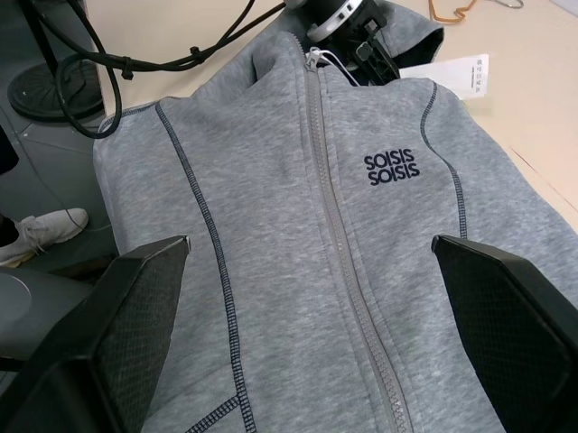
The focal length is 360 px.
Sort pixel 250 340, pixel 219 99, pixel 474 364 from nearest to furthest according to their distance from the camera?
pixel 474 364, pixel 250 340, pixel 219 99

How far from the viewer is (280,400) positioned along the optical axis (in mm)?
195

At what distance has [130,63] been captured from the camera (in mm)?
351

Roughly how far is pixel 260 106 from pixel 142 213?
0.131m

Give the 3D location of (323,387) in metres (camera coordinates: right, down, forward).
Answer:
(0.022, 0.096, 0.199)

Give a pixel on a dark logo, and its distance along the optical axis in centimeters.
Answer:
(392,168), 29.0 centimeters

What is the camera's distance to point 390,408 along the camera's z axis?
0.629 feet

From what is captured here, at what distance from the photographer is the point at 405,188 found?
0.910 feet

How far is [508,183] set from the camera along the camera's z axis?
285 mm

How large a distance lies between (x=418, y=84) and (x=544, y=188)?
0.161 metres

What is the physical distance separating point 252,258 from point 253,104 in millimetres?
142

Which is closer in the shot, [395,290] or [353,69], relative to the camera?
[395,290]

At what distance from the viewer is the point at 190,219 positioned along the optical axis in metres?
0.263

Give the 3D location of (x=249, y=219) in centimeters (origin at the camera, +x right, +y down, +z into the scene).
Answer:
(-2.5, 0.2, 25.9)

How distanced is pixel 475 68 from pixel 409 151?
0.168 m

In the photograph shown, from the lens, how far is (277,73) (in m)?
0.307

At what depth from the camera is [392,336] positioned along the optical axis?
0.708 ft
